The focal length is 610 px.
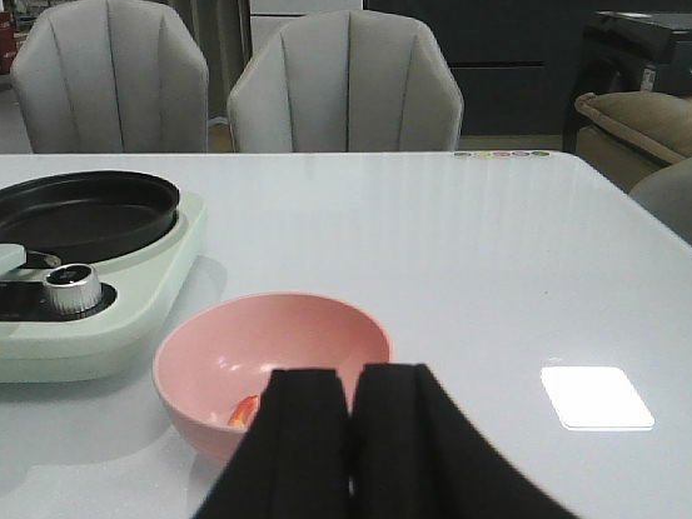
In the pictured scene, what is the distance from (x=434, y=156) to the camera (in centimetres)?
88.8

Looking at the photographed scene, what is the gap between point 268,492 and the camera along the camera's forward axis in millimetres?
79

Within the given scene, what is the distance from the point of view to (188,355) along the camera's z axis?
36.5 cm

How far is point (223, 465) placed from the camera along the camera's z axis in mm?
340

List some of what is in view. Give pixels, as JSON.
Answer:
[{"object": "pink bowl", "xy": [270, 360]}]

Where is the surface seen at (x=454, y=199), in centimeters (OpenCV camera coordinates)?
(13.0, -7.2, 73.6)

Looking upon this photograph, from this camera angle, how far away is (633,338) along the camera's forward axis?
473 mm

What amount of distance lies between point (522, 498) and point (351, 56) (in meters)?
1.326

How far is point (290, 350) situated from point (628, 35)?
1837 millimetres

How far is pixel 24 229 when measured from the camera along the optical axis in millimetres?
506

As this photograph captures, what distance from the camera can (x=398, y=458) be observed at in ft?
0.299

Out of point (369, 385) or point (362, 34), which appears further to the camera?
point (362, 34)

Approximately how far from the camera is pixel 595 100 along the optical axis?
161.3 cm

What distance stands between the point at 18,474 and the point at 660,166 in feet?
4.360

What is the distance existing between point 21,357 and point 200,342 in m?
0.104

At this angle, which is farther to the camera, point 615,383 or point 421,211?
point 421,211

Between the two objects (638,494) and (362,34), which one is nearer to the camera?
(638,494)

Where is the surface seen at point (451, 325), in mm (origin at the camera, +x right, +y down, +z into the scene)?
(82, 52, 486)
